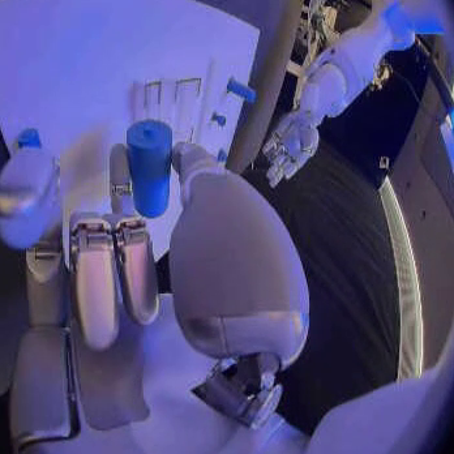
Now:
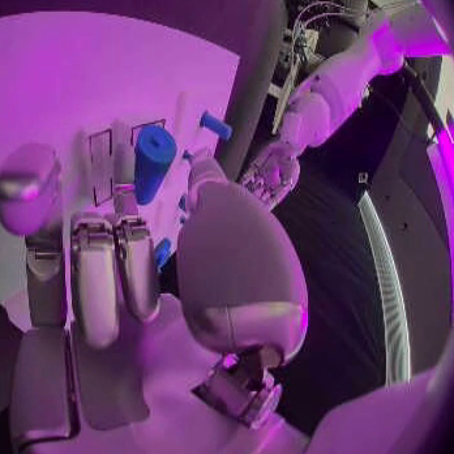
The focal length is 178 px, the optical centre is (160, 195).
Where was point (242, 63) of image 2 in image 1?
[262, 36]
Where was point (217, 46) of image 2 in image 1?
[239, 20]
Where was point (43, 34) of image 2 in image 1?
[109, 1]
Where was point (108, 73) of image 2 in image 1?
[156, 37]
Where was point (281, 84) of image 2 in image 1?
[300, 61]
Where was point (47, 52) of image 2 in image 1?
[112, 15]
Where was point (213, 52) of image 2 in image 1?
[236, 25]
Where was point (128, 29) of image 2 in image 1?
[170, 2]
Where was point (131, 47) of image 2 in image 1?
[172, 17]
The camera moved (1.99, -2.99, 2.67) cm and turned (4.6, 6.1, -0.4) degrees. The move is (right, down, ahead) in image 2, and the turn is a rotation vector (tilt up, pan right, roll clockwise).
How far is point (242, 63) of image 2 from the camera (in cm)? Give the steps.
Same point in image 1: (262, 36)
Lens distortion: too large to triangulate
Estimated depth ≈ 28.0 cm
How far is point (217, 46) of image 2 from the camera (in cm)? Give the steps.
Same point in image 1: (239, 20)
Lens distortion: too large to triangulate
Estimated depth ≈ 19.9 cm
